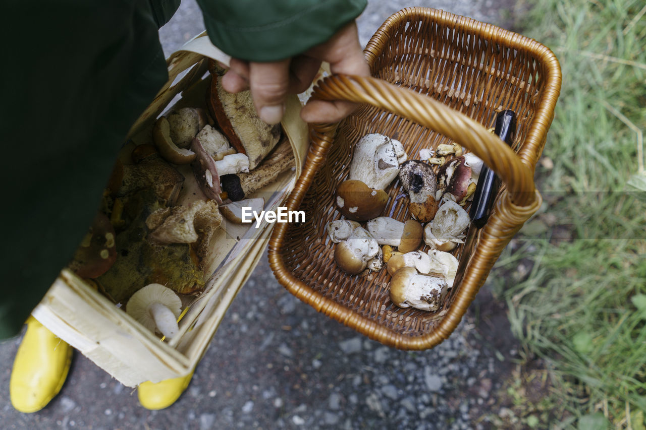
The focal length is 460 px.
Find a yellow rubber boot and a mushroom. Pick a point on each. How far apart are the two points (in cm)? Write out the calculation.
Yellow rubber boot: pixel (39, 368), depth ≈ 71.5 cm
Mushroom: pixel (206, 172), depth ≈ 56.1 cm
Offset across the image ≈ 41.4 cm
Depth offset = 71.5 - 56.1 = 15.4 cm
Total distance = √(offset across the image² + depth offset²) = √(41.4² + 15.4²) = 44.2 cm
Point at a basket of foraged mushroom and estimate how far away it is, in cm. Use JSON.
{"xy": [175, 225], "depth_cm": 50.2}
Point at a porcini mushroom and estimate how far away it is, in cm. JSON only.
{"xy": [96, 249], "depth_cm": 43.8}
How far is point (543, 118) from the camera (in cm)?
50.9
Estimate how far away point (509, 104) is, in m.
0.616
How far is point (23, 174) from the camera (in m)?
0.347
